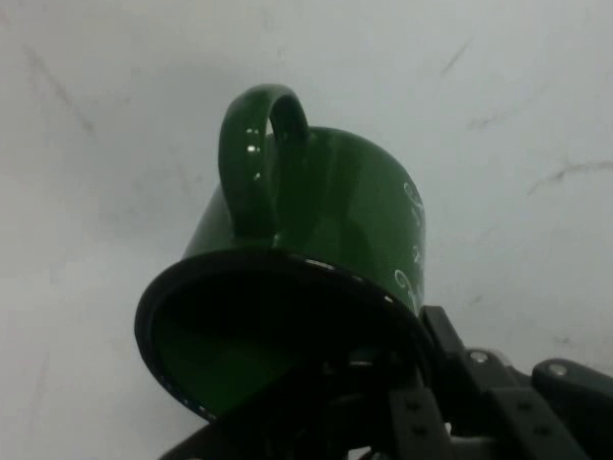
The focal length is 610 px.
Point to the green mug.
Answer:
(331, 231)

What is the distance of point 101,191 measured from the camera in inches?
14.24

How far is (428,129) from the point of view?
33.3 cm

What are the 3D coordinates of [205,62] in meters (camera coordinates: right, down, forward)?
(-0.057, -0.094, 0.346)

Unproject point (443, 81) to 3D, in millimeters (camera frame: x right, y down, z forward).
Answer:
(73, -80, 330)

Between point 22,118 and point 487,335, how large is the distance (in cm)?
29.4

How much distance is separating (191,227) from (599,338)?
9.16 inches

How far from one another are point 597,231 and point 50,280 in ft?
1.022

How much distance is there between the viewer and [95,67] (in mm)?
355

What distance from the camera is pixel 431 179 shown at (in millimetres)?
335

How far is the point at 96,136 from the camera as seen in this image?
1.178 feet

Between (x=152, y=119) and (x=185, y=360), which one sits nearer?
(x=185, y=360)

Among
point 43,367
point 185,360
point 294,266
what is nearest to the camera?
point 294,266

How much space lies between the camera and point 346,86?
0.337m

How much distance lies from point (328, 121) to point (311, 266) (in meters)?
0.217

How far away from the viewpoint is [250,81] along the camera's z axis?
1.130 ft

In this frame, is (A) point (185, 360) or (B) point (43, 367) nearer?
(A) point (185, 360)

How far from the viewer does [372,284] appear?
0.139 m
